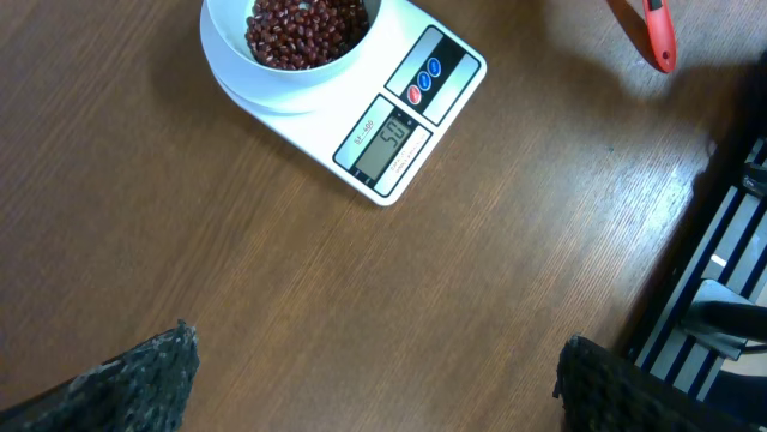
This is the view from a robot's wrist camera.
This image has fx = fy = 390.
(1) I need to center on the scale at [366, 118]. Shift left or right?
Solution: left
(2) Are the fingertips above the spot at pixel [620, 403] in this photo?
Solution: yes
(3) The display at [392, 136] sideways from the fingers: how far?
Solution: 0.7 cm right
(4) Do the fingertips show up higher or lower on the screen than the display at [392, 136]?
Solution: lower
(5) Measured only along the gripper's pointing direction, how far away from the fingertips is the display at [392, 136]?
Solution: approximately 24.4 cm
